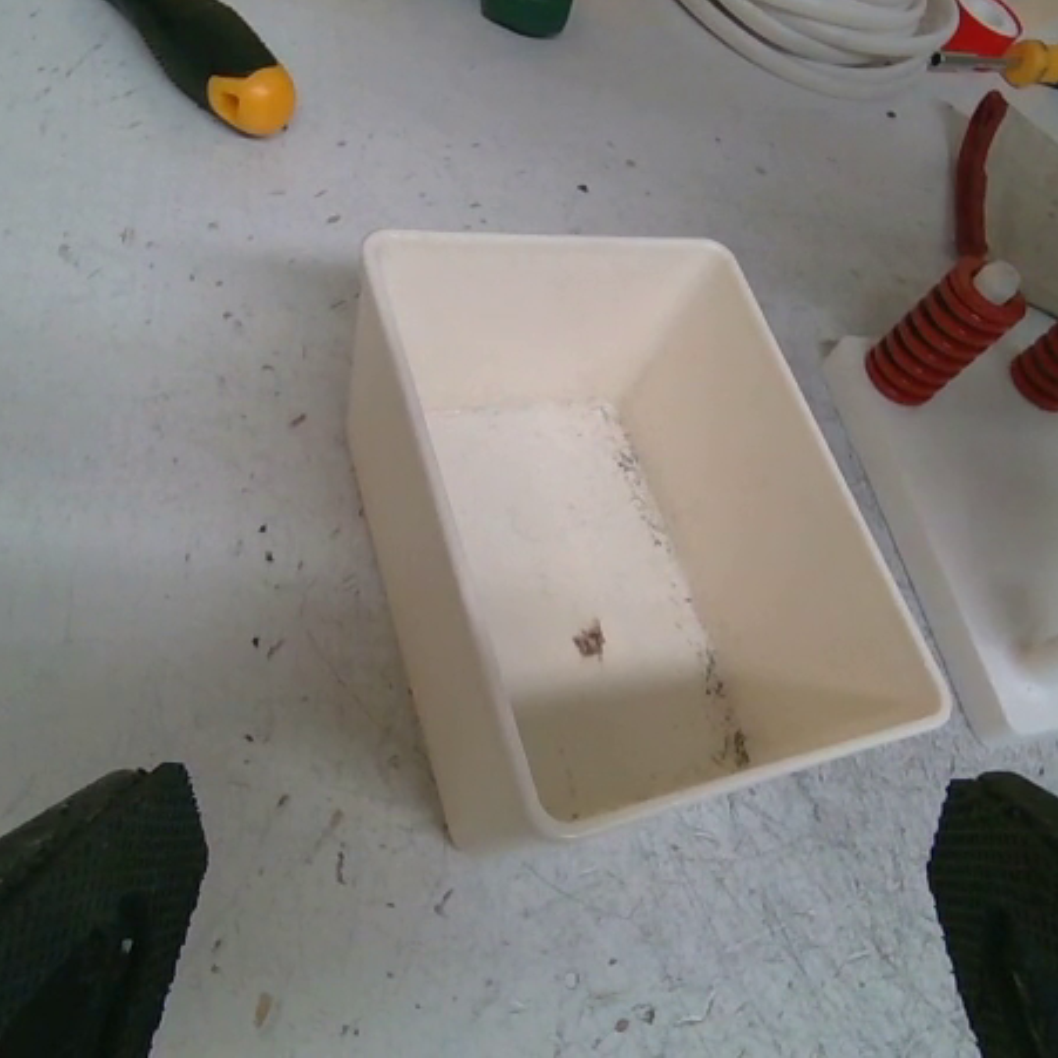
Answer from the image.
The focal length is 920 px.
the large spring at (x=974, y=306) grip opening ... 1 inch.
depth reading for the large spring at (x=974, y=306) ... 12 inches.
